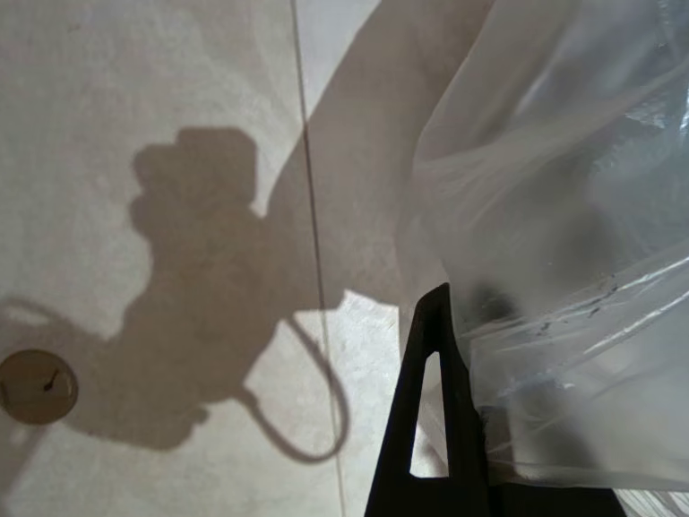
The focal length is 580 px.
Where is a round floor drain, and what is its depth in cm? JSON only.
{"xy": [35, 387], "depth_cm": 44.5}
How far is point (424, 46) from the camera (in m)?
0.444
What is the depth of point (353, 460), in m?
0.488
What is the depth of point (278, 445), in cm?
47.9
